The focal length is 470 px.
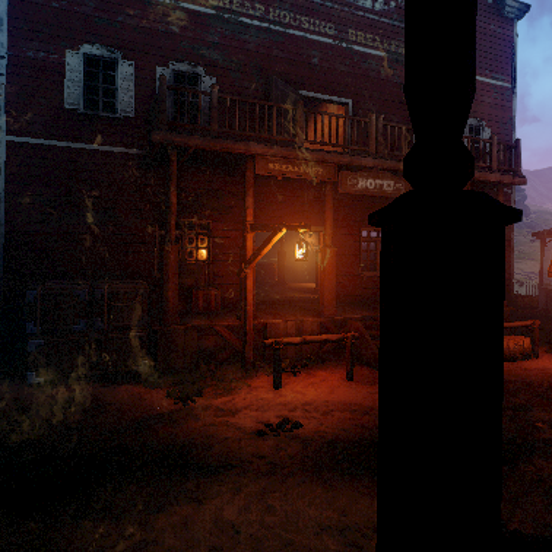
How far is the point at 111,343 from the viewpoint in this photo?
32.8 feet

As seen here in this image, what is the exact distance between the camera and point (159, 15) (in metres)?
12.4

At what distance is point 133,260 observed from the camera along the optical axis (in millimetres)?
12583

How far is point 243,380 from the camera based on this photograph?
951 centimetres

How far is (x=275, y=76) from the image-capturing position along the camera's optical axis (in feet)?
40.4

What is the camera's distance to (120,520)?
477 centimetres

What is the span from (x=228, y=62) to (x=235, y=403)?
31.1ft

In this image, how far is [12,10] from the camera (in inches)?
452

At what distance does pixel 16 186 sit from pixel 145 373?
5386 millimetres

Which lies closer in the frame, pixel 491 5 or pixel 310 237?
pixel 491 5

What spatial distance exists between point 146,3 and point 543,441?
13.2 meters

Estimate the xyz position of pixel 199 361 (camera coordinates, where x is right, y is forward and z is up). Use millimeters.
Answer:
(-1490, 10067, -1725)

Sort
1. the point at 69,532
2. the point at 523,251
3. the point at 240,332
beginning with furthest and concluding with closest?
1. the point at 523,251
2. the point at 240,332
3. the point at 69,532

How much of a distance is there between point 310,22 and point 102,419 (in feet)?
39.5

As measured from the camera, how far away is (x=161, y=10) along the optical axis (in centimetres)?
1243

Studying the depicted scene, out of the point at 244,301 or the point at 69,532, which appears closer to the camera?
the point at 69,532

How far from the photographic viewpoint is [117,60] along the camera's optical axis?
1219 centimetres

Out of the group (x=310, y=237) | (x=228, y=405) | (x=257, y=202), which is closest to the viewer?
(x=228, y=405)

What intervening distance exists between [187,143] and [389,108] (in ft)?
26.1

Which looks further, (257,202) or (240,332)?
(257,202)

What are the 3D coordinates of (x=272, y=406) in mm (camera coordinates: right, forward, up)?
(-7, 7854, -2117)

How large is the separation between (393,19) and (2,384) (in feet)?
47.6

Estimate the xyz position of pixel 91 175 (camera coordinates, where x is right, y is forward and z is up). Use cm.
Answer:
(-438, 1217, 247)
